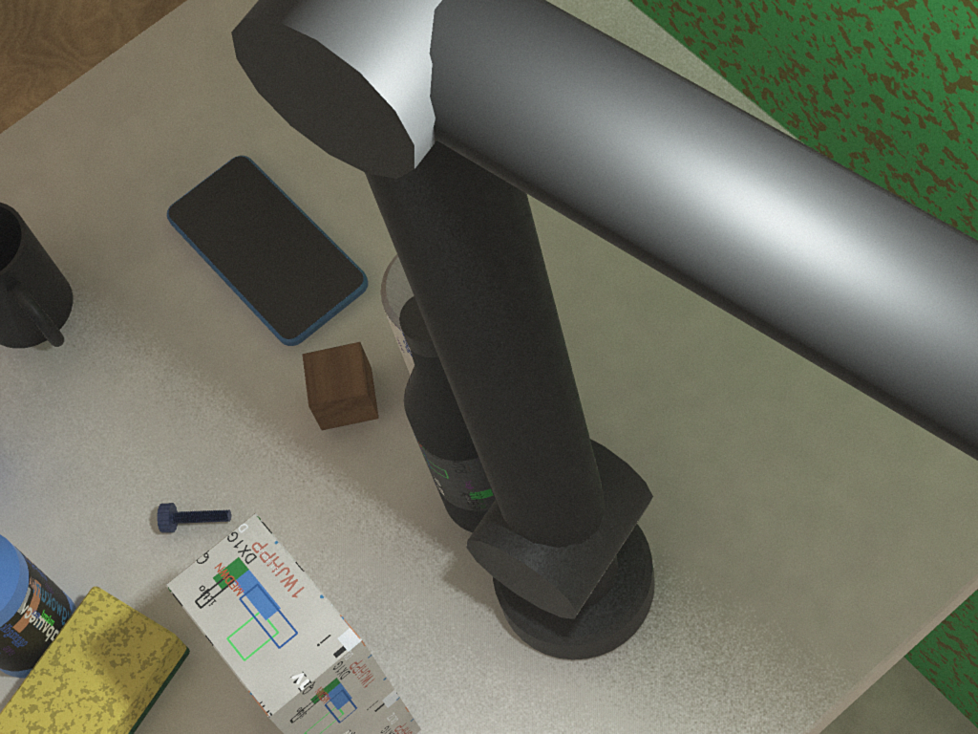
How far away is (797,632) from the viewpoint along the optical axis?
98.5 cm

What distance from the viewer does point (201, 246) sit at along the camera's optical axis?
1162 millimetres

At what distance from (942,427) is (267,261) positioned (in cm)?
72.9

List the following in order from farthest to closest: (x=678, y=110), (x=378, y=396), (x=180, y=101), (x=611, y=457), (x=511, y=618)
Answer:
(x=180, y=101) > (x=378, y=396) > (x=511, y=618) > (x=611, y=457) > (x=678, y=110)

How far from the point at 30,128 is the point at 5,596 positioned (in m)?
0.430

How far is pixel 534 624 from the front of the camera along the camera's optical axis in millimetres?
973

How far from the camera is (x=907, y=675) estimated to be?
1891mm

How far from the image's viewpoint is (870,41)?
42.69 inches

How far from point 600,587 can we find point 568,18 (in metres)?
0.500

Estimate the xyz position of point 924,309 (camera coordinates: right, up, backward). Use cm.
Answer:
(12.5, 1.7, -47.4)

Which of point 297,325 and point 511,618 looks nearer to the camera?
point 511,618

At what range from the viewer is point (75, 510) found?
1.089 m

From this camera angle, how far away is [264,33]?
521 mm

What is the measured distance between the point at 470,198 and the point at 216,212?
1.986ft

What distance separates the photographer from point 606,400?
1.073 m

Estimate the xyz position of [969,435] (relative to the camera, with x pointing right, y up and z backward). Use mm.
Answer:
(140, -20, -481)

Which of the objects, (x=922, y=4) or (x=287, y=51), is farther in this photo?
(x=922, y=4)
